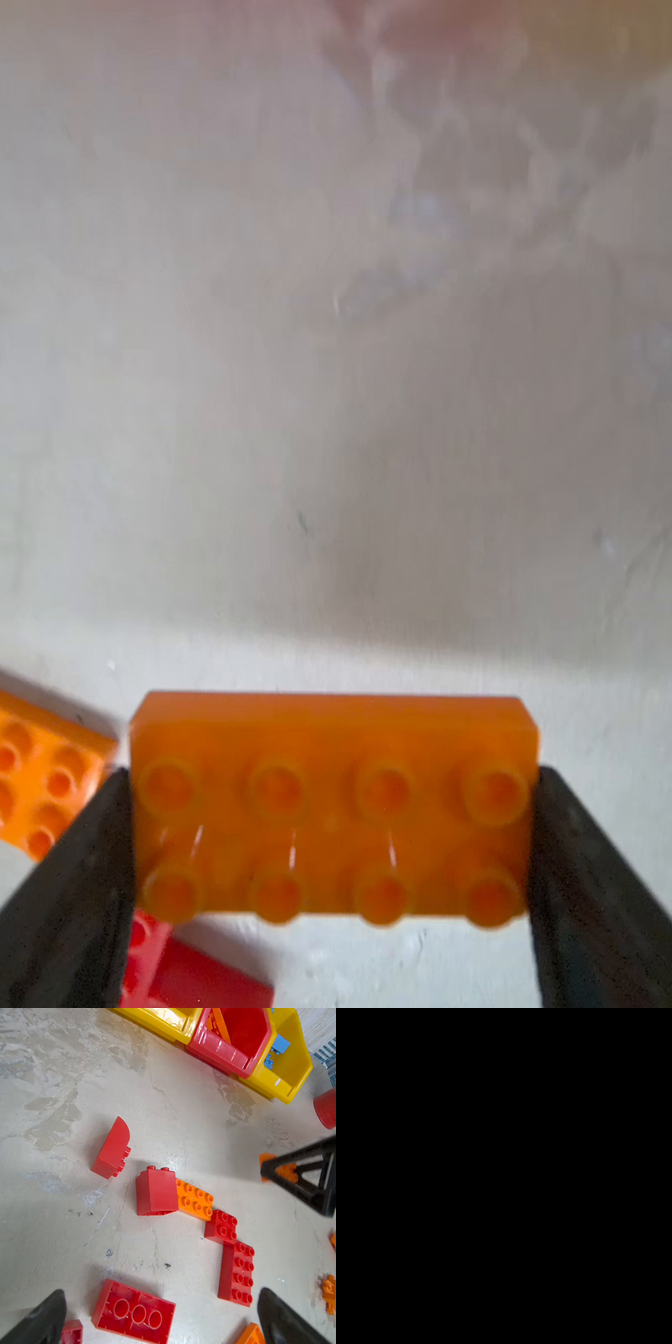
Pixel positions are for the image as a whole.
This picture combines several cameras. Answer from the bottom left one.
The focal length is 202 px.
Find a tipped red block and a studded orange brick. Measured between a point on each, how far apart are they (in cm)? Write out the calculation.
Tipped red block: pixel (155, 1192), depth ≈ 19.3 cm
Studded orange brick: pixel (194, 1199), depth ≈ 24.0 cm
Difference across the image ≈ 4.6 cm
Depth difference = 24.0 − 19.3 = 4.7 cm
Distance = √(difference across the image² + depth difference²) = √(4.6² + 4.7²) = 6.6 cm
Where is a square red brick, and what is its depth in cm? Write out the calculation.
Position in the image: (221, 1226)
Edge pixels: (207, 1221), (236, 1233)
Size in pixels = √((236 − 207)² + (1233 − 1221)²) = 31 px
True size ≈ 3.6 cm
Distance from the camera = focal length × true size / size in pixels = 202 × 3.6 / 31 = 23.5 cm
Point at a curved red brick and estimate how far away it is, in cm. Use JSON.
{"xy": [112, 1148], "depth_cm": 18.2}
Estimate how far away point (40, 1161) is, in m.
0.180
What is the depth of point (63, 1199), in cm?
18.0
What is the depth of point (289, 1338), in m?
0.076
